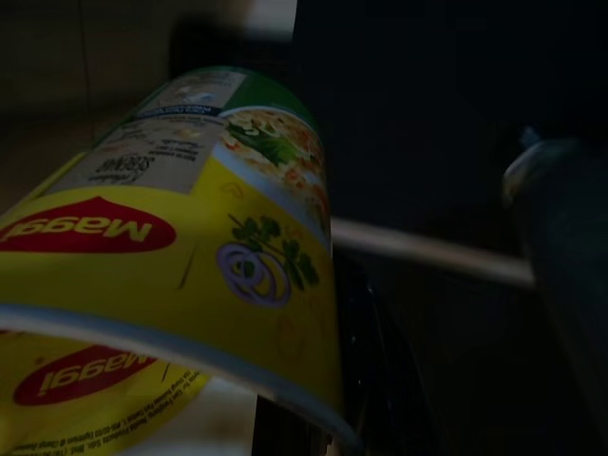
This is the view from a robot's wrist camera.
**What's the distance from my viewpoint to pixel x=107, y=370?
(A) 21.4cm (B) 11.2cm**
(B) 11.2cm

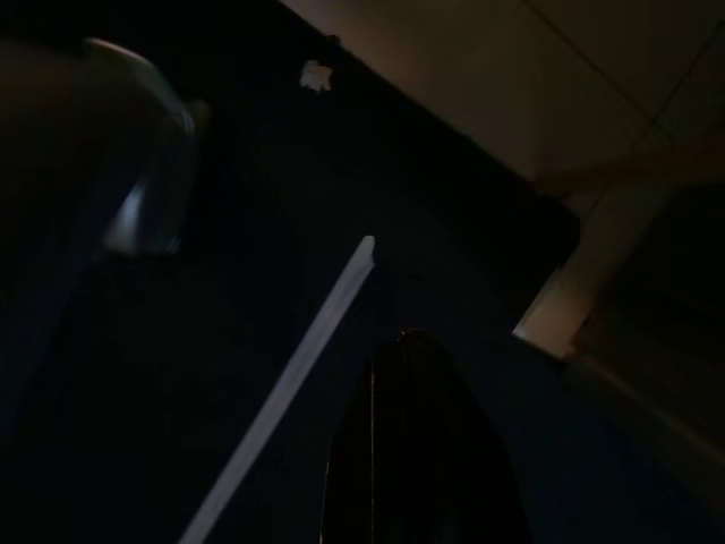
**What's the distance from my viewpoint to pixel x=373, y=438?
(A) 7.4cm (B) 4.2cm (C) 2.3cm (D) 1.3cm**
(A) 7.4cm

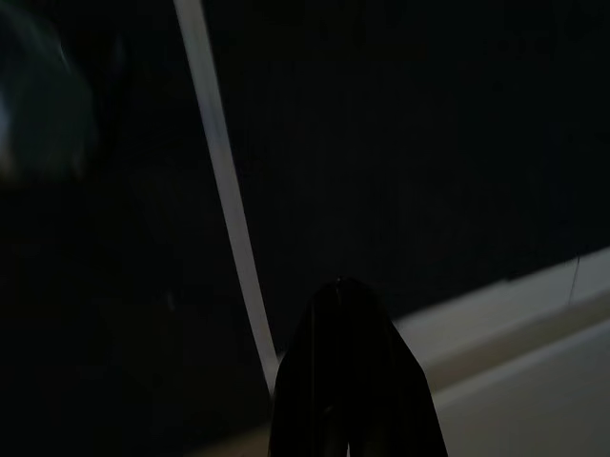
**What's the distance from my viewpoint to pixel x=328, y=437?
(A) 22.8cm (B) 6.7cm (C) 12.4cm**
(B) 6.7cm

